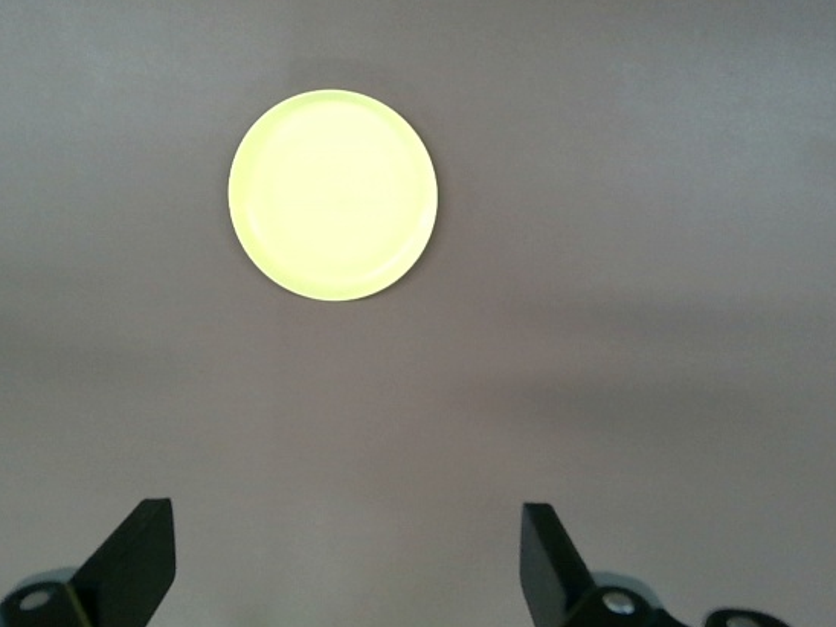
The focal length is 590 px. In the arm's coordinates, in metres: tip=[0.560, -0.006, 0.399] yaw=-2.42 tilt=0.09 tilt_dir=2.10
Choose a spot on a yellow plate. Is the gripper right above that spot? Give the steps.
Yellow plate: at (333, 182)
Spot straight below the gripper: (384, 279)
Gap right in the picture ≈ -0.045 m
Gap up in the picture ≈ 0.089 m
Picture right, in the arm's axes = (cos(yaw), sin(yaw)) = (cos(-2.42), sin(-2.42)) = (-0.751, -0.661)
Picture up, in the arm's axes = (-sin(yaw), cos(yaw)) = (0.661, -0.751)
Move = gap right × picture right + gap up × picture up = -0.045 × (-0.751, -0.661) + 0.089 × (0.661, -0.751) = (0.093, -0.037) m
New position = tip + move = (0.560, -0.006) + (0.093, -0.037) = (0.653, -0.043) m
Length of the move = √(0.093² + (-0.037)²) = 0.100 m
Lined up (within 0.02 m)? 0.100 ≥ 0.02, so no
